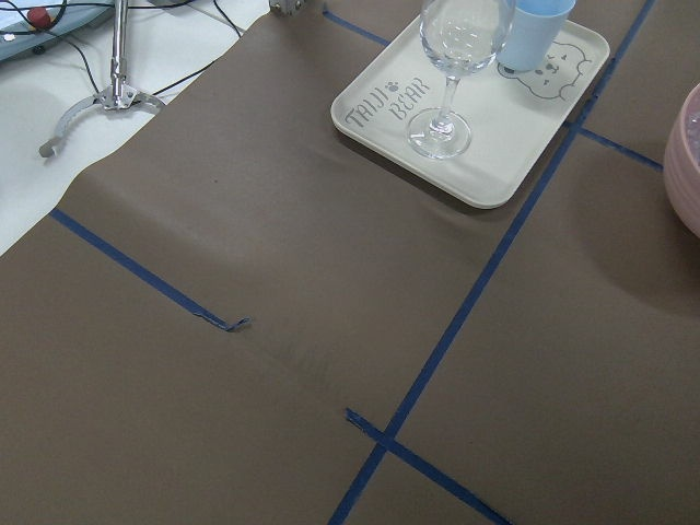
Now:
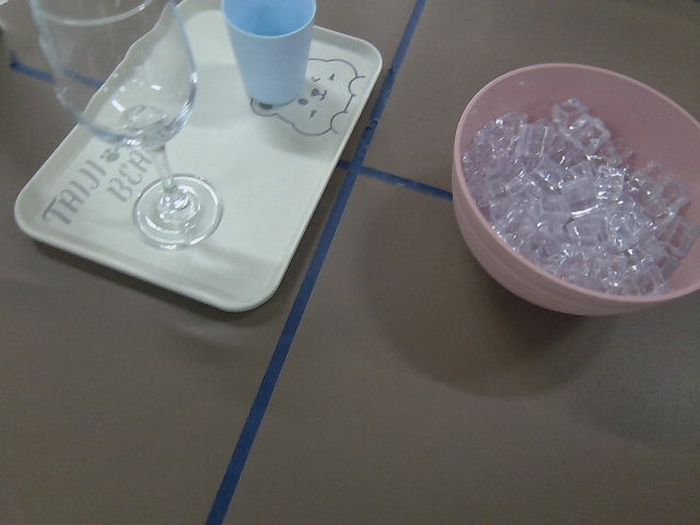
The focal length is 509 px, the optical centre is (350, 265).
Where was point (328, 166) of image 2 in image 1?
[556, 123]
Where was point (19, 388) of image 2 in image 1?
[325, 224]
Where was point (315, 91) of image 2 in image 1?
[549, 65]
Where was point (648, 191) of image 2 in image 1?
out of view
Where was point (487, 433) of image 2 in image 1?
[658, 333]
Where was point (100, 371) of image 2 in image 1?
[378, 226]
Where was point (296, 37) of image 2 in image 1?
[555, 20]
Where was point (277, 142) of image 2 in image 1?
[516, 99]
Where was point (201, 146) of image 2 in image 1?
[458, 91]
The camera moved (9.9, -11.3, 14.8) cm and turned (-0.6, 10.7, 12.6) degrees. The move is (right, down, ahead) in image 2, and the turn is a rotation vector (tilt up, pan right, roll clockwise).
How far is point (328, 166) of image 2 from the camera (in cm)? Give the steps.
Same point in image 1: (556, 123)
Lens distortion: small
With the camera's turn undone = (556, 123) rotated by (0.6, -10.7, -12.6) degrees = (419, 95)
Disparity in x = 419 - 328 = 91 px
Pixels from centre = 419 - 350 = 69 px
Depth = (focal length × move right - pixels from centre × move ahead) / disparity = (509 × 9.9 - 69 × 14.8) / 91 = (5039.1 - 1021.2) / 91 = 4017.9 / 91 = 44.2 cm
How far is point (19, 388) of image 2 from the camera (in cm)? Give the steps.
Same point in image 1: (325, 224)
Lens distortion: small
With the camera's turn undone = (325, 224) rotated by (0.6, -10.7, -12.6) degrees = (219, 235)
Disparity in x = 219 - 19 = 200 px
Pixels from centre = 219 - 350 = -131 px
Depth = (focal length × move right - pixels from centre × move ahead) / disparity = (509 × 9.9 - (-131) × 14.8) / 200 = (5039.1 - (-1938.8)) / 200 = 6977.9 / 200 = 34.9 cm
